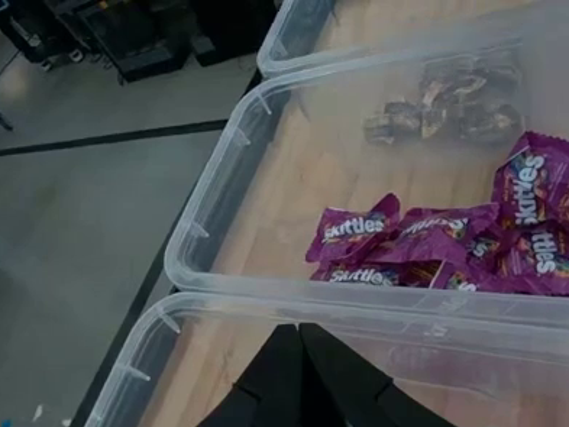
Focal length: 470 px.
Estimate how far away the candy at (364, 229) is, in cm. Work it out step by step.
True span ≈ 7.1 cm
Endpoints: (314, 242), (397, 222)
Apparent span = √((397 − 314)² + (242 − 222)²) = 85 px
Distance = focal length × true span ÷ apparent span = 470 × 7.1 ÷ 85 = 39.3 cm
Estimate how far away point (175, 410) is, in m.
0.41
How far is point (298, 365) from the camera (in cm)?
8.3
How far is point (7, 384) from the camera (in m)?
1.90
